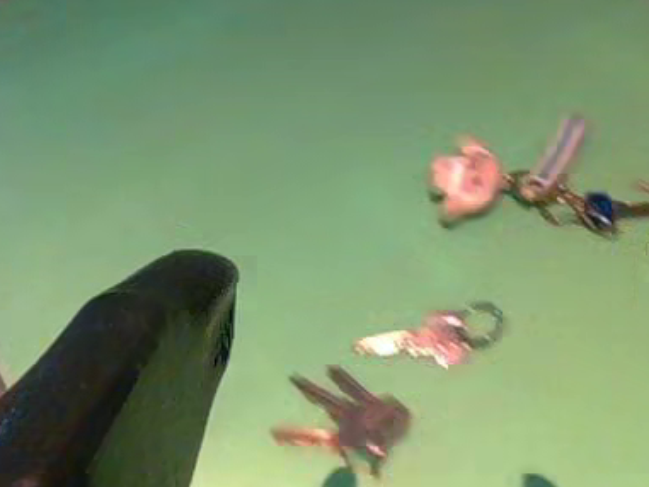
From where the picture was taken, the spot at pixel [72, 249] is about 37.6 cm away.
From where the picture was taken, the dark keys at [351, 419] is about 29.1 cm away.
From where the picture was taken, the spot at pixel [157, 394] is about 7.5 cm away.
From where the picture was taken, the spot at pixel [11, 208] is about 40.2 cm away.
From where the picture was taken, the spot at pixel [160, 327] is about 7.6 cm away.
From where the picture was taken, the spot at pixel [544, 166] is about 36.5 cm away.
